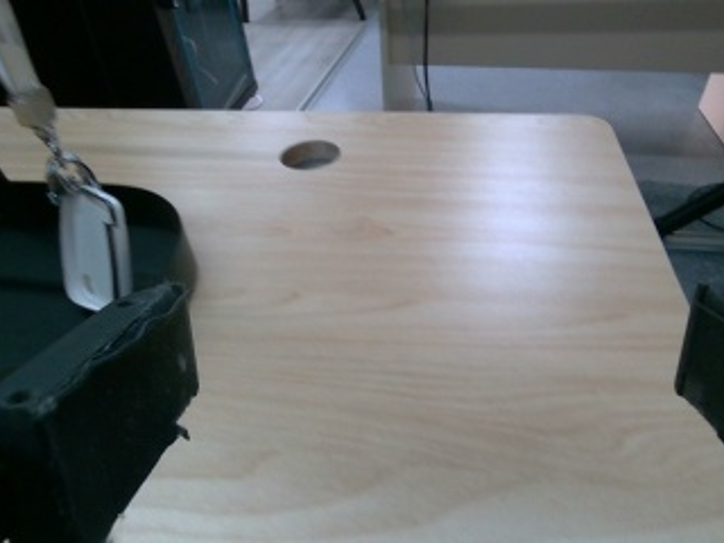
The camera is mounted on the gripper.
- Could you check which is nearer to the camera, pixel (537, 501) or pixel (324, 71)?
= pixel (537, 501)
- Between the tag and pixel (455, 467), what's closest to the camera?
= pixel (455, 467)
